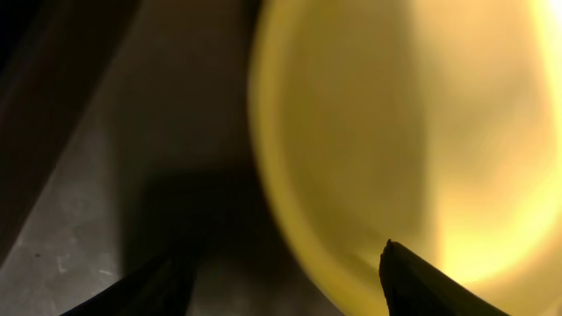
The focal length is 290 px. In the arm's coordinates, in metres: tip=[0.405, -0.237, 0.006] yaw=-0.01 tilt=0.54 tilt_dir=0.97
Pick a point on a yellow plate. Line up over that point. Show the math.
Yellow plate: pixel (407, 88)
Where the gripper would land: (273, 252)
Offset right in the picture ≈ 0.054 m
Offset up in the picture ≈ 0.064 m
Picture right, in the arm's axes = (cos(yaw), sin(yaw)) = (cos(-0.01), sin(-0.01)) = (1.000, -0.010)
Picture up, in the arm's axes = (-sin(yaw), cos(yaw)) = (0.010, 1.000)
Move = offset right × picture right + offset up × picture up = 0.054 × (1.000, -0.010) + 0.064 × (0.010, 1.000) = (0.055, 0.063) m
New position = tip + move = (0.405, -0.237) + (0.055, 0.063) = (0.460, -0.174) m
Length of the move = √(0.055² + 0.063²) = 0.084 m
Lined up before moving (within 0.02 m)? 0.084 ≥ 0.02, so no
